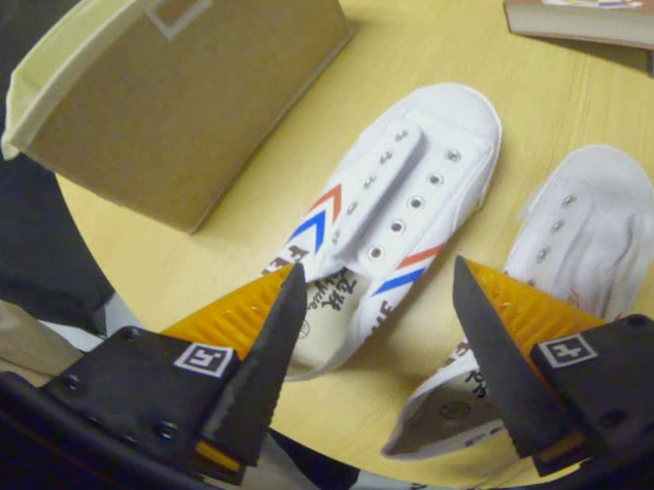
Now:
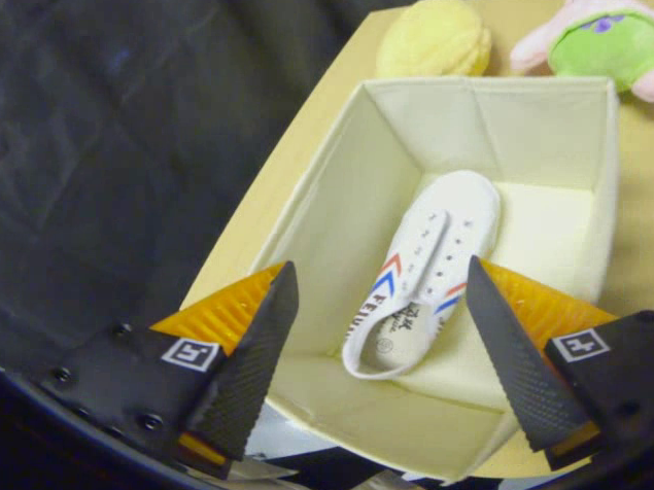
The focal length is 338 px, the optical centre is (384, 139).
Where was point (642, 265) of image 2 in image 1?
[359, 96]
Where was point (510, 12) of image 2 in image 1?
out of view
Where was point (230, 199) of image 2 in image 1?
hidden
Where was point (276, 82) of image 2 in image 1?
out of view
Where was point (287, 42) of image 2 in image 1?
out of view
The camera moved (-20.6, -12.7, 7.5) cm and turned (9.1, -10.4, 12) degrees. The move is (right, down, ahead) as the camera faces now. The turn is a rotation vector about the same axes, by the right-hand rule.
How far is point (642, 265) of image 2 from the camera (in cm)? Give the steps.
Same point in image 1: (359, 96)
Lens distortion: too large to triangulate
Depth ≈ 21.9 cm
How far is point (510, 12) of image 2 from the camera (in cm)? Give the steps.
Same point in image 1: out of view, so can't triangulate
Depth ≈ 52.8 cm
